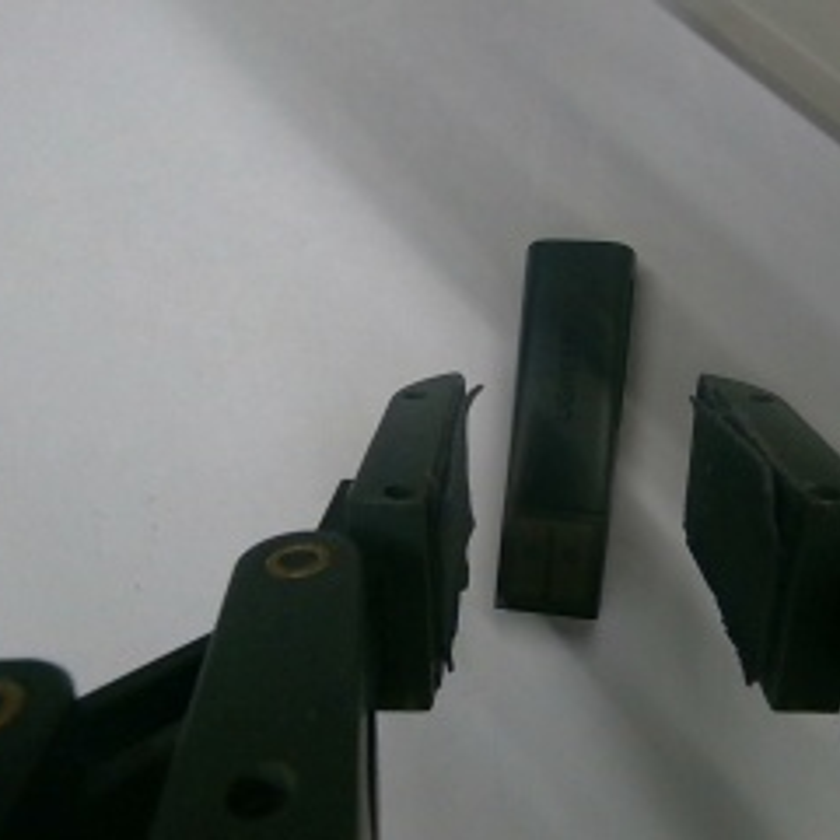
Question: Estimate depth: the small black bar. Round it.
Answer: 12 cm

Question: The small black bar — real length? Round it.
Answer: 6 cm

Question: Wider than 3 cm? I mean the small black bar.
Answer: no

